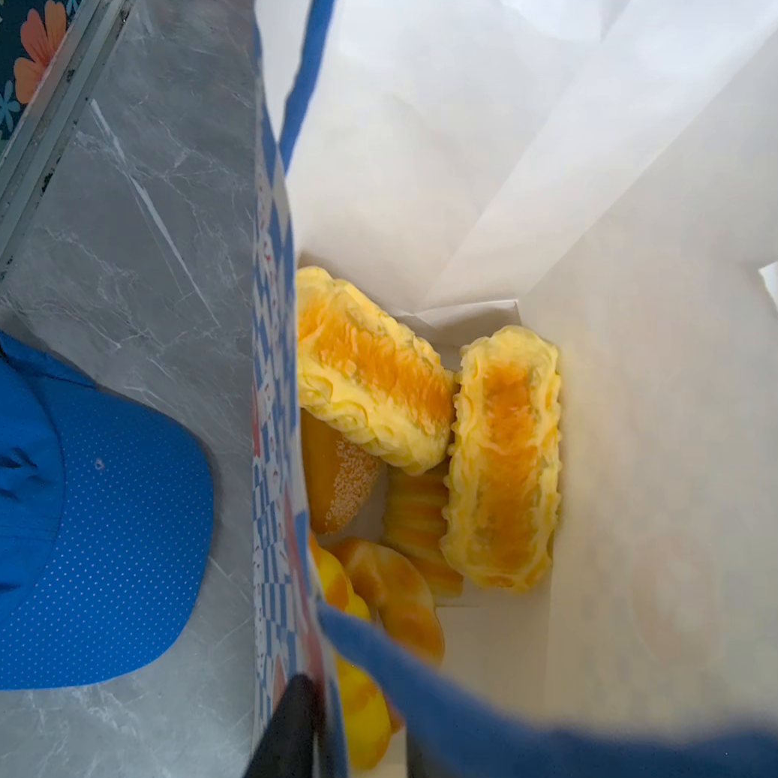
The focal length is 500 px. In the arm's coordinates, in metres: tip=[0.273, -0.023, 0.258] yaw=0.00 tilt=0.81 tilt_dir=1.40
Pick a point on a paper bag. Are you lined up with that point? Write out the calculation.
Paper bag: pixel (656, 155)
Spot straight below the gripper: (293, 631)
Offset right in the picture ≈ 0.107 m
Offset up in the picture ≈ 0.154 m
Picture right, in the arm's axes = (cos(yaw), sin(yaw)) = (cos(0.00), sin(0.00)) = (1.000, 0.000)
Picture up, in the arm's axes = (-sin(yaw), cos(yaw)) = (0.000, 1.000)
Move = offset right × picture right + offset up × picture up = 0.107 × (1.000, 0.000) + 0.154 × (0.000, 1.000) = (0.107, 0.154) m
Goal = tip + move = (0.273, -0.023) + (0.107, 0.154) = (0.380, 0.131) m
Length of the move = √(0.107² + 0.154²) = 0.188 m
Lined up (within 0.02 m)? 0.188 ≥ 0.02, so no
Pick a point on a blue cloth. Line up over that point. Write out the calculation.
Blue cloth: pixel (50, 587)
Spot straight below the gripper: (293, 631)
Offset right in the picture ≈ -0.137 m
Offset up in the picture ≈ 0.025 m
Picture right, in the arm's axes = (cos(yaw), sin(yaw)) = (cos(0.00), sin(0.00)) = (1.000, 0.000)
Picture up, in the arm's axes = (-sin(yaw), cos(yaw)) = (0.000, 1.000)
Move = offset right × picture right + offset up × picture up = -0.137 × (1.000, 0.000) + 0.025 × (0.000, 1.000) = (-0.137, 0.025) m
Goal = tip + move = (0.273, -0.023) + (-0.137, 0.025) = (0.136, 0.002) m
Length of the move = √((-0.137)² + 0.025²) = 0.139 m
Lined up before the move (within 0.02 m)? 0.139 ≥ 0.02, so no
